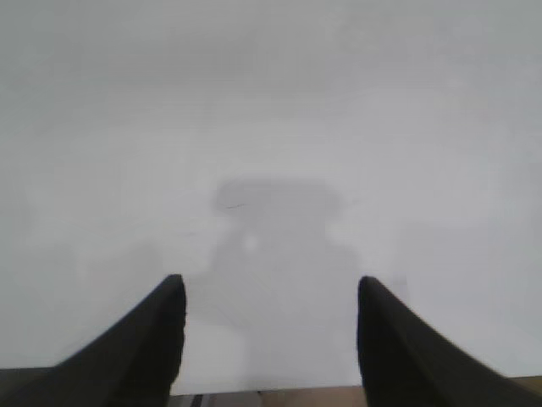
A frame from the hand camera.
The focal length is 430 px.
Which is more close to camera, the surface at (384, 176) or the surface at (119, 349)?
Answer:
The surface at (119, 349).
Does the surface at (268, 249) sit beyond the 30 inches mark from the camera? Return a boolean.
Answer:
false
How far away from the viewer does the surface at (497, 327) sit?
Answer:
11.3 inches.
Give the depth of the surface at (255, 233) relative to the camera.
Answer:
11.5 inches.
